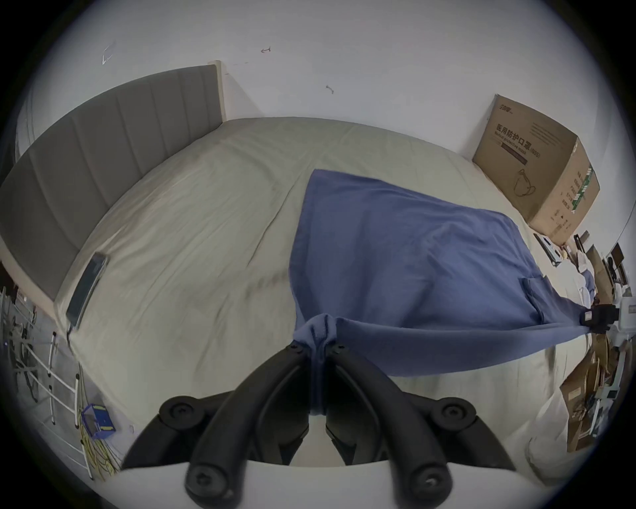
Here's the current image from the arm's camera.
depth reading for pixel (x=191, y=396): 0.131 meters
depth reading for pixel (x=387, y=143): 0.618 meters
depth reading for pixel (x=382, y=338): 0.120 meters
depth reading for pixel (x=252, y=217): 0.296 meters
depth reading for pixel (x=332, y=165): 0.430 meters
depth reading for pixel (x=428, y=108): 0.675 meters
